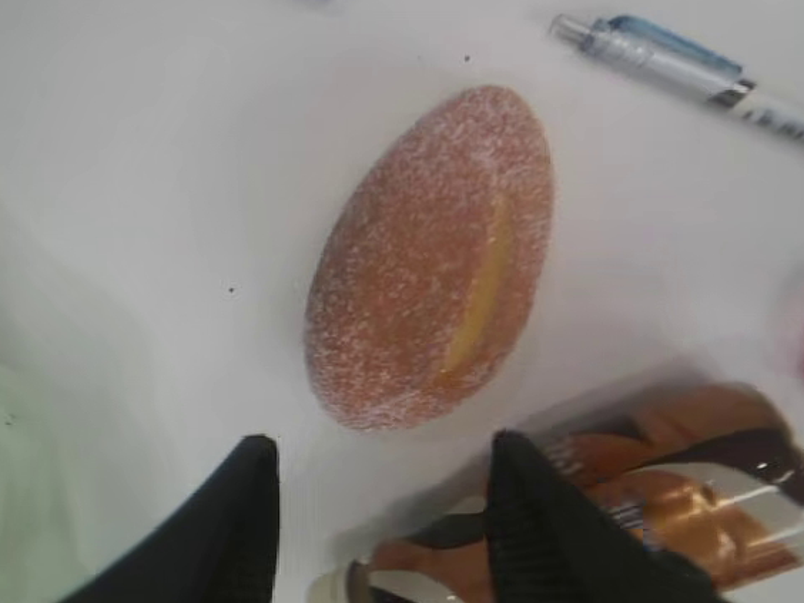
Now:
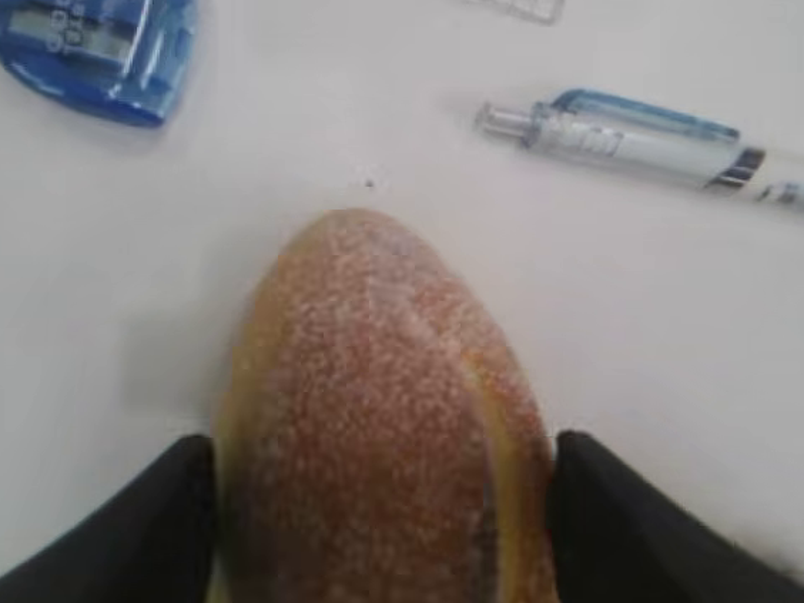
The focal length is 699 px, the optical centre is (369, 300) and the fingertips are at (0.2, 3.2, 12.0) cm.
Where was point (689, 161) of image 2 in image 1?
[697, 81]
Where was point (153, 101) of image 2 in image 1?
out of view
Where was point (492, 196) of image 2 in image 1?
[552, 81]
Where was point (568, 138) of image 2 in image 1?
[613, 48]
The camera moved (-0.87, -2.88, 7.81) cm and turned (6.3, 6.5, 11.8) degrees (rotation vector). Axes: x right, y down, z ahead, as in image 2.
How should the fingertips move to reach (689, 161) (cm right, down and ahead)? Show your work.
Match in image 1: (697, 81)
Lens distortion: small
Corrected for the turn = (697, 81) rotated by (-6.3, -6.5, -11.8) degrees = (557, 120)
Parallax in x = 557 - 689 = -132 px
Pixels from centre = 557 - 369 = 188 px
Depth = (focal length * move right - pixels from centre * move ahead) / parallax = (699 * (-0.87) - 188 * 7.81) / (-132) = (-608.13 - 1468.28) / (-132) = -2076.41 / (-132) = 15.7 cm
Right of the camera = (x - centre x) * depth / focal length = (689 - 369) * 15.7 / 699 = 7.2 cm
Down from the camera = (y - centre y) * depth / focal length = (161 - 300) * 15.7 / 699 = -3.1 cm
Offset = (right, down, depth) - fingertips = (7.2, -3.1, 15.7) - (0.2, 3.2, 12.0) = (7.0, -6.3, 3.7) cm
Between the fingers? no
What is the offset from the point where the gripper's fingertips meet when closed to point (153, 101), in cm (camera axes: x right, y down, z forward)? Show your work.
Match in image 1: out of view, so can't triangulate
Depth ≈ 14.9 cm
Right of the camera = (x - centre x) * depth / focal length = (153 - 369) * 14.9 / 699 = -4.6 cm
Down from the camera = (y - centre y) * depth / focal length = (101 - 300) * 14.9 / 699 = -4.2 cm
Offset = (right, down, depth) - fingertips = (-4.6, -4.2, 14.9) - (0.2, 3.2, 12.0) = (-4.8, -7.4, 2.9) cm
Between the fingers? no
